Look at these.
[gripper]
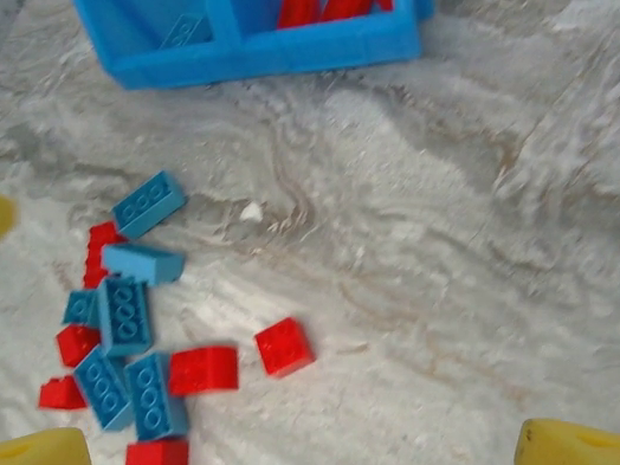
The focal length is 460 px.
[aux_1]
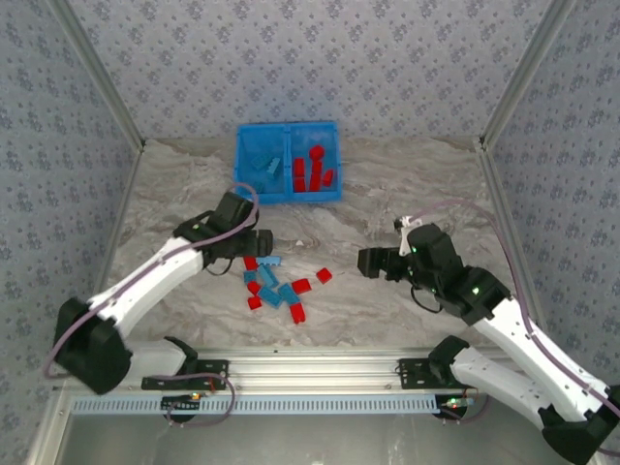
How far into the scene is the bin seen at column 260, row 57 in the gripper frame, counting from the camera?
38.6 cm
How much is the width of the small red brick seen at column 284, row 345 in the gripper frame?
3.4 cm
